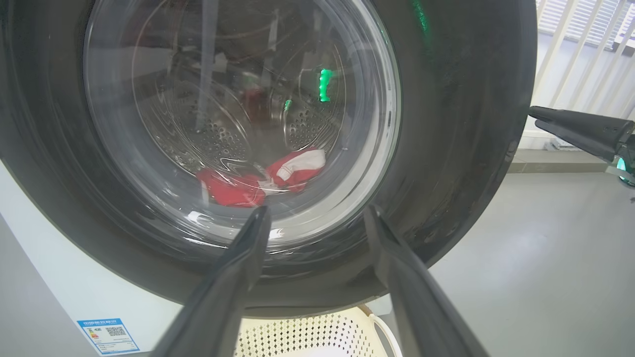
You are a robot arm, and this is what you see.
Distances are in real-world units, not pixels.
Distance, point x=484, y=283 to point x=128, y=216? Tell me briefly.
Answer:
My estimate is 842mm.
What distance separates point x=484, y=283 from the camera? Tell me briefly.
Answer:
667mm, roughly.
What distance separates point x=518, y=181 from point x=116, y=112? Tell me briefly.
Answer:
approx 1678mm
For this image, determine the depth of point x=128, y=216. Tell me briefly.
Answer:
Close to 285mm.
farther from camera: point x=334, y=340 or point x=518, y=181? Tell me briefly.
Answer:
The farther one is point x=518, y=181.
Does point x=338, y=143 lie beyond 100mm of the camera? Answer yes or no.
Answer:
yes
